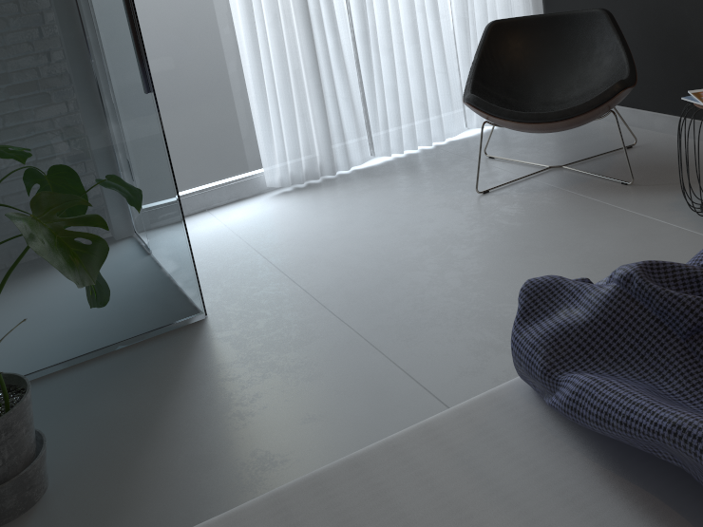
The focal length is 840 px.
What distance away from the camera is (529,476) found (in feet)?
4.36

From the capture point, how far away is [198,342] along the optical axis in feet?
9.58

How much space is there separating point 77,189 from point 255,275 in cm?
107

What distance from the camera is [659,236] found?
3.06 m

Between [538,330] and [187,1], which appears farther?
[187,1]

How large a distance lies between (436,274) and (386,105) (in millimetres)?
1597

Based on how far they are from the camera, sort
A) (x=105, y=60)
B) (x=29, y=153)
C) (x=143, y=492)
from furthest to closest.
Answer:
(x=105, y=60) > (x=29, y=153) > (x=143, y=492)

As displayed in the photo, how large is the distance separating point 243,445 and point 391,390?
0.43 meters

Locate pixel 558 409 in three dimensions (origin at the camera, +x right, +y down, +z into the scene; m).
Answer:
(0.33, 0.23, 1.35)

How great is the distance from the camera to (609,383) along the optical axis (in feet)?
4.15

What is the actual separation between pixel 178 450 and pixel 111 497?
0.21 metres

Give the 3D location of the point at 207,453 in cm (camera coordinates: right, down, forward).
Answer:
(-38, 50, 232)

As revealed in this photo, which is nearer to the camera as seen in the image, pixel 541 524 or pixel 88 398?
pixel 541 524

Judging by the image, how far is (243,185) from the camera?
4.28 m

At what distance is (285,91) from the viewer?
415 cm

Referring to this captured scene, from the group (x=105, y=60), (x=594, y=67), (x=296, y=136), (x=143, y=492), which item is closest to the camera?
(x=143, y=492)

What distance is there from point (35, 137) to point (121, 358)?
0.79m

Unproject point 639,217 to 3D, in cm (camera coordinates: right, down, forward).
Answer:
(113, -18, 325)

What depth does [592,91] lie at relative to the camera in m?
3.80

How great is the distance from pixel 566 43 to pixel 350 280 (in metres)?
1.76

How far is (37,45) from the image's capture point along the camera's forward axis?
257cm

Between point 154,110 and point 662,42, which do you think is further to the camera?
point 662,42

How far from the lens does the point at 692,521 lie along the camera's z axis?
46.6 inches
